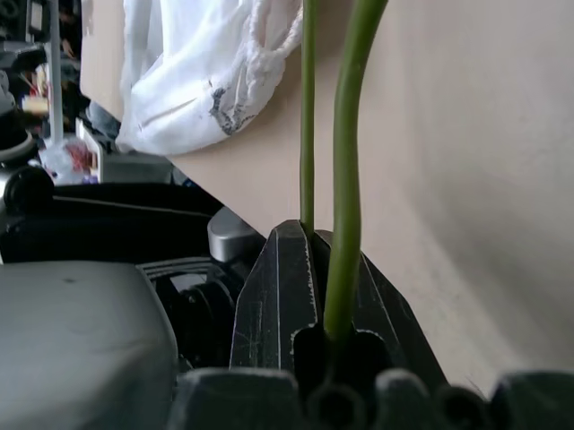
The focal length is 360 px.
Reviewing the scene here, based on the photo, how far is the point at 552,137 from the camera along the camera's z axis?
9.4 centimetres

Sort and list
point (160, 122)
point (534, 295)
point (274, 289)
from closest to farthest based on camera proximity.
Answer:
1. point (274, 289)
2. point (534, 295)
3. point (160, 122)

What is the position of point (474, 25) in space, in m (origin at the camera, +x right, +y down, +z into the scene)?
(0.057, -0.057, 0.106)

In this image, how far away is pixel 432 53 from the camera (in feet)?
0.382

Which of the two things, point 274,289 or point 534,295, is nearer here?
point 274,289

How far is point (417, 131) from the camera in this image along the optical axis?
0.123 meters

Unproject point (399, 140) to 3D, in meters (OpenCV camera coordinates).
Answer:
(0.042, -0.027, 0.129)

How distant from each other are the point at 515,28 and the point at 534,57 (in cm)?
1.1

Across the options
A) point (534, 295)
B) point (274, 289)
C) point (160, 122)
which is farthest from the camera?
point (160, 122)

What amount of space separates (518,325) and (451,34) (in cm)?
9.1

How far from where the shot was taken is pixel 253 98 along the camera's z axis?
0.180m

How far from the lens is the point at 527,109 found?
9.8 centimetres

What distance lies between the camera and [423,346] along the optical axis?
0.188 feet

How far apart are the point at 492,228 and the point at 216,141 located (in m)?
0.166

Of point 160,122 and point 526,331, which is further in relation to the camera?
point 160,122

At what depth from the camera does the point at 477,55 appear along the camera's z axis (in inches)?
4.18

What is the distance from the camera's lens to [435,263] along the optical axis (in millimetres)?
122

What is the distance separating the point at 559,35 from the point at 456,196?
4.9cm

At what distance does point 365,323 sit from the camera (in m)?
0.058

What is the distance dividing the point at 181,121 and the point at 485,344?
0.206m

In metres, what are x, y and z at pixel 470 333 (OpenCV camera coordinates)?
(0.060, 0.039, 0.114)

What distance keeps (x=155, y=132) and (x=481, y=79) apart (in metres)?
0.221
